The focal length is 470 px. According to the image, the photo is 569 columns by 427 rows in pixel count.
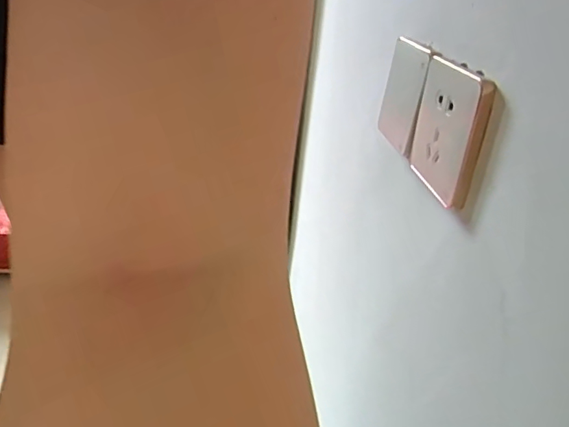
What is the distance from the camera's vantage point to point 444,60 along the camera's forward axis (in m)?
0.338

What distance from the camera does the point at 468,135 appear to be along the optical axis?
0.303m

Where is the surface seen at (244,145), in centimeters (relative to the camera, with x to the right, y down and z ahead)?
(-1.0, -1.8, 11.9)

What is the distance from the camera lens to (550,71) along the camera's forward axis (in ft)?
0.780

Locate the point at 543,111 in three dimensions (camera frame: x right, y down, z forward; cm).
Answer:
(13.4, -5.4, 25.2)

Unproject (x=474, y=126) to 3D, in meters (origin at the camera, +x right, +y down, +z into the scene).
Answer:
(0.118, -0.055, 0.299)

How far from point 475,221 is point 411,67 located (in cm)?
14.6

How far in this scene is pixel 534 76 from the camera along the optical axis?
25.5 centimetres

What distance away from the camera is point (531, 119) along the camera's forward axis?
26.5cm

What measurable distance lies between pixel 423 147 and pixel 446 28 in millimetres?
88

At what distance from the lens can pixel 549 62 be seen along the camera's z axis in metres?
0.238

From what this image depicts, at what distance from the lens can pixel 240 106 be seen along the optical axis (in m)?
0.118

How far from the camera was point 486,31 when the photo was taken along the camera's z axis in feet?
0.981

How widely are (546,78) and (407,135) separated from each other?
152mm

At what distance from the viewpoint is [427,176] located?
0.360 metres
